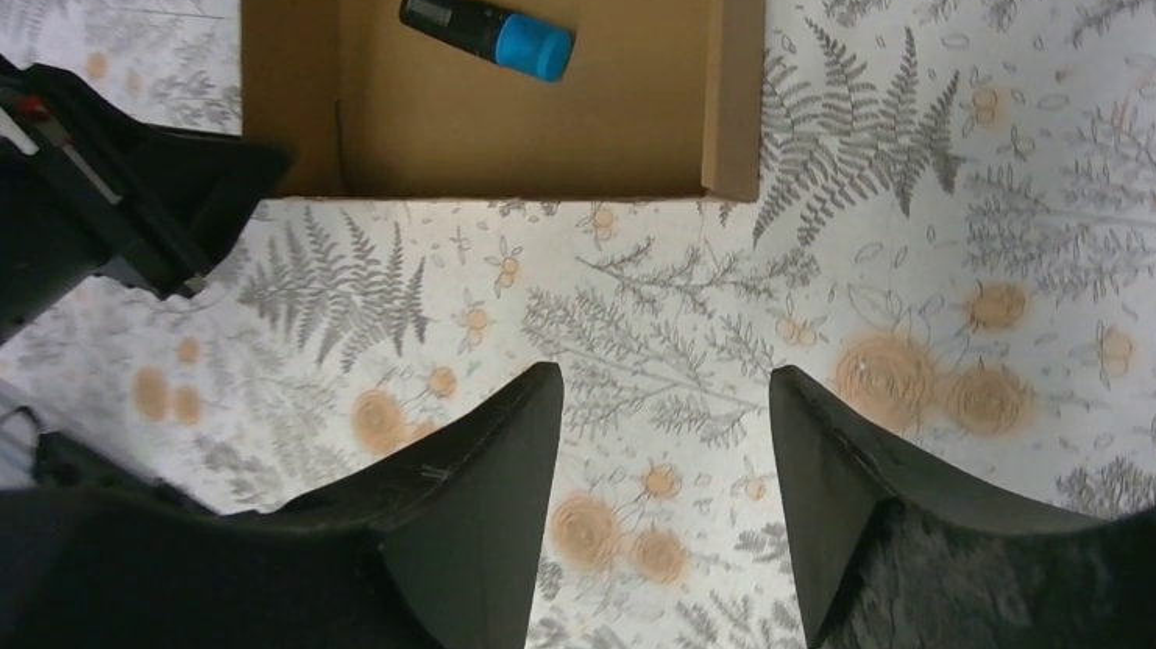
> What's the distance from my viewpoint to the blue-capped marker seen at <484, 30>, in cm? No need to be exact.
About 34 cm from the camera.
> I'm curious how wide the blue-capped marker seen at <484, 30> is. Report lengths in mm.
The blue-capped marker seen at <484, 30>: about 25 mm.
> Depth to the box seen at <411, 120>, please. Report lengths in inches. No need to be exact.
Close to 15 in.
